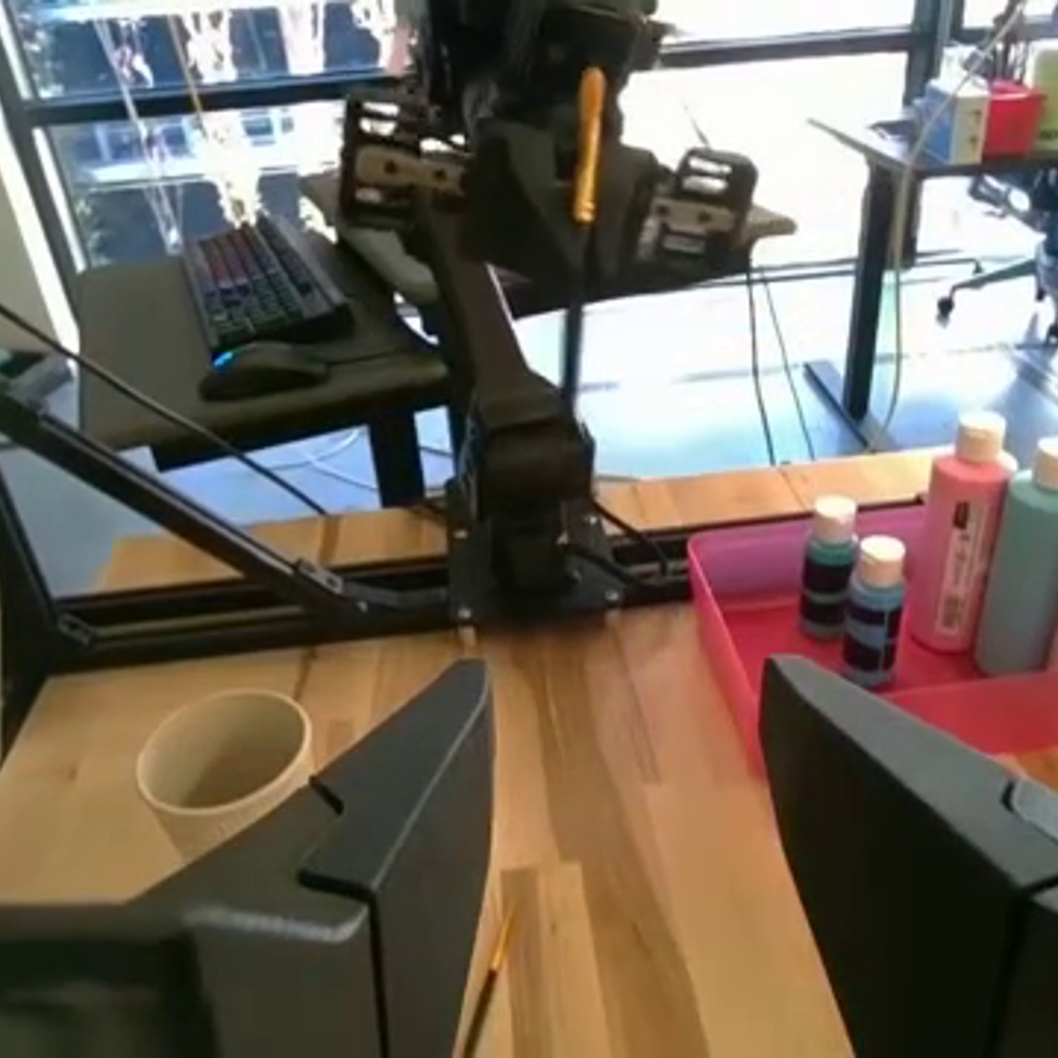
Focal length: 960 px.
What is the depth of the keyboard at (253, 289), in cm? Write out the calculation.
Physical span ≈ 14.4 cm
Opposite edges: (201, 305), (323, 270)
Apparent span = √((323 − 201)² + (305 − 270)²) = 127 px
Depth = focal length × physical span ÷ apparent span = 960 × 14.4 ÷ 127 = 108.9 cm
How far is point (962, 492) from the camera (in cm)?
57.9
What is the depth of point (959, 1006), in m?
0.065
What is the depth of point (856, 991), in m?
0.082
